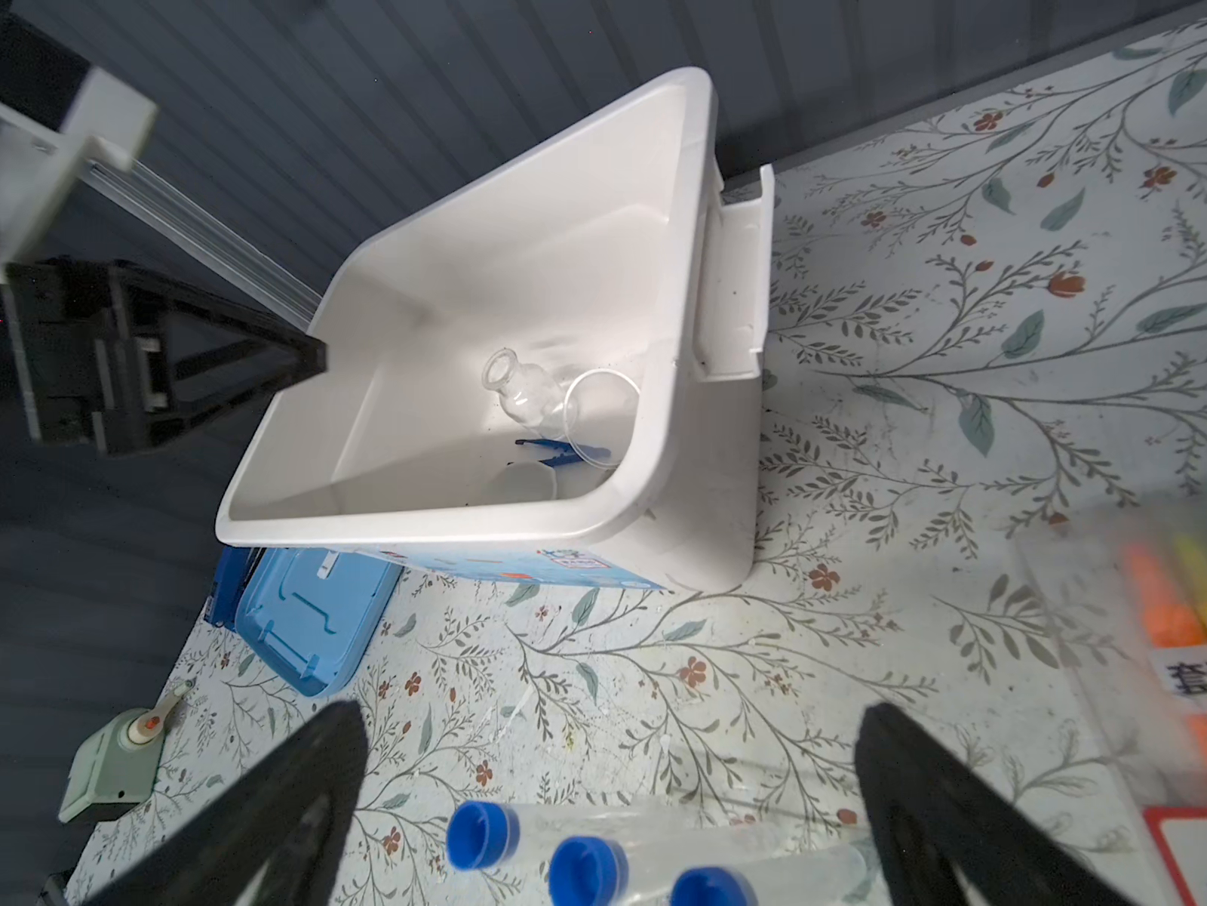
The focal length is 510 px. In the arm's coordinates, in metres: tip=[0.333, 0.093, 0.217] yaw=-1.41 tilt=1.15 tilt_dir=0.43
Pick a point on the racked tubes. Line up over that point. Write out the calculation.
Racked tubes: pixel (588, 868)
Where the gripper would land: (825, 781)
Error right in the image ≈ -0.035 m
Error up in the image ≈ -0.023 m
Image right, in the arm's axes = (cos(yaw), sin(yaw)) = (cos(-1.41), sin(-1.41)) = (0.160, -0.987)
Image up, in the arm's axes = (-sin(yaw), cos(yaw)) = (0.987, 0.160)
Move = error right * image right + error up * image up = -0.035 * (0.160, -0.987) + (-0.023) * (0.987, 0.160) = (-0.028, 0.031) m
New position = tip + move = (0.333, 0.093) + (-0.028, 0.031) = (0.305, 0.124) m
Distance to move = sqrt((-0.028)^2 + 0.031^2) = 0.042 m
Lined up before moving (within 0.02 m)? 0.042 >= 0.02, so no
